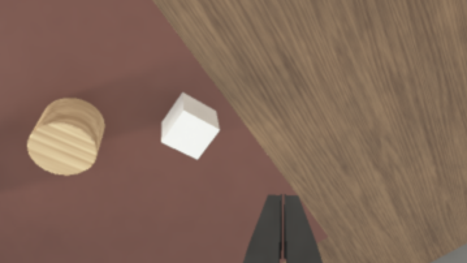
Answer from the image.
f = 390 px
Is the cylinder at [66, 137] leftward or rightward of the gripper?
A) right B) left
B)
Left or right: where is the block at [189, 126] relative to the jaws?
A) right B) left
B)
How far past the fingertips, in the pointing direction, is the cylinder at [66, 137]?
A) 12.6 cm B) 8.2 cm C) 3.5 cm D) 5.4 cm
B)
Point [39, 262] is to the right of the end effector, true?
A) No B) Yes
A)
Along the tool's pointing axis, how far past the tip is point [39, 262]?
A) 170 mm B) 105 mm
B)
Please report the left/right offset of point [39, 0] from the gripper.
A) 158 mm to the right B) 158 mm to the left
B)
